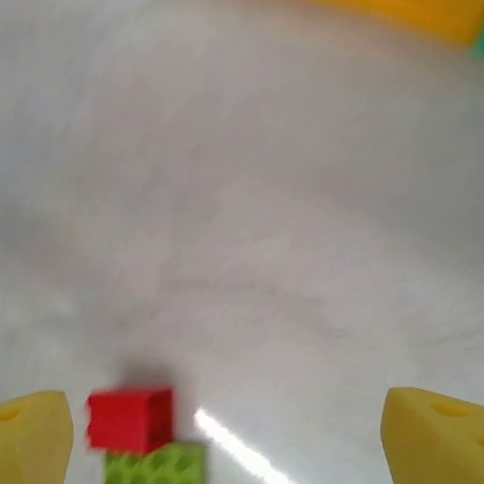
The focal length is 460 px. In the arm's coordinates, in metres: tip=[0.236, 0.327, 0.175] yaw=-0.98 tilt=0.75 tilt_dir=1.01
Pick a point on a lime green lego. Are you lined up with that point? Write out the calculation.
Lime green lego: at (168, 476)
Where the gripper would land if it went straight down: (332, 367)
Gap right in the picture ≈ -0.093 m
Gap up in the picture ≈ -0.060 m
Picture right, in the arm's axes = (cos(yaw), sin(yaw)) = (cos(-0.98), sin(-0.98)) = (0.557, -0.830)
Picture up, in the arm's axes = (-sin(yaw), cos(yaw)) = (0.830, 0.557)
Move = gap right · picture right + gap up · picture up = -0.093 · (0.557, -0.830) + (-0.060) · (0.830, 0.557) = (-0.102, 0.044) m
New position = tip + move = (0.236, 0.327) + (-0.102, 0.044) = (0.134, 0.371) m
Distance to move = √((-0.102)² + 0.044²) = 0.111 m
Lined up (within 0.02 m)? 0.111 ≥ 0.02, so no
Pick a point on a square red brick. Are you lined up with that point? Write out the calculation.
Square red brick: at (132, 419)
Where the gripper would land if it went straight down: (332, 367)
Gap right in the picture ≈ -0.105 m
Gap up in the picture ≈ -0.027 m
Picture right, in the arm's axes = (cos(yaw), sin(yaw)) = (cos(-0.98), sin(-0.98)) = (0.557, -0.830)
Picture up, in the arm's axes = (-sin(yaw), cos(yaw)) = (0.830, 0.557)
Move = gap right · picture right + gap up · picture up = -0.105 · (0.557, -0.830) + (-0.027) · (0.830, 0.557) = (-0.081, 0.072) m
New position = tip + move = (0.236, 0.327) + (-0.081, 0.072) = (0.155, 0.399) m
Distance to move = √((-0.081)² + 0.072²) = 0.108 m
Lined up (within 0.02 m)? 0.108 ≥ 0.02, so no
